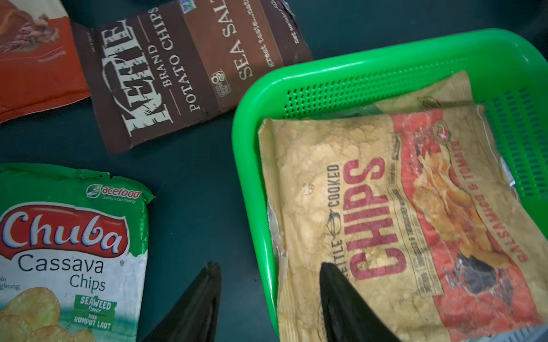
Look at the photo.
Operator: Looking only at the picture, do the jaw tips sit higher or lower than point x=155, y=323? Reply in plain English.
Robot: The jaw tips are higher in the picture.
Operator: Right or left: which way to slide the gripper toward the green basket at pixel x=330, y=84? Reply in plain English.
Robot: Right, no doubt.
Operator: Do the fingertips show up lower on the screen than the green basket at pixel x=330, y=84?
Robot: Yes.
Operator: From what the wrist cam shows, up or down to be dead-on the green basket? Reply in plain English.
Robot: I'd say up.
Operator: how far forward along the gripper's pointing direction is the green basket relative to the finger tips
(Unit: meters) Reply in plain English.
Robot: Approx. 0.163 metres.
